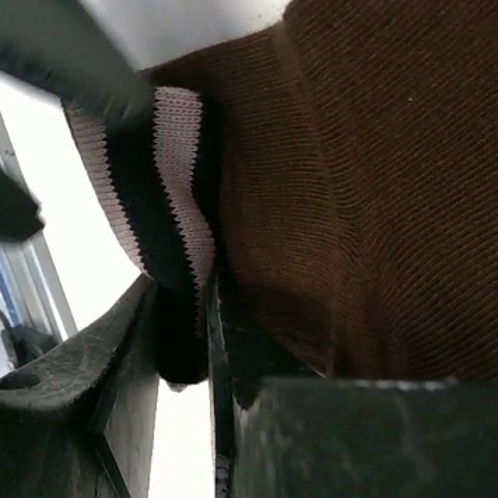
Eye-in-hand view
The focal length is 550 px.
The Euclidean distance from the gripper fingertips to the sock at [417, 132] is 79 mm.
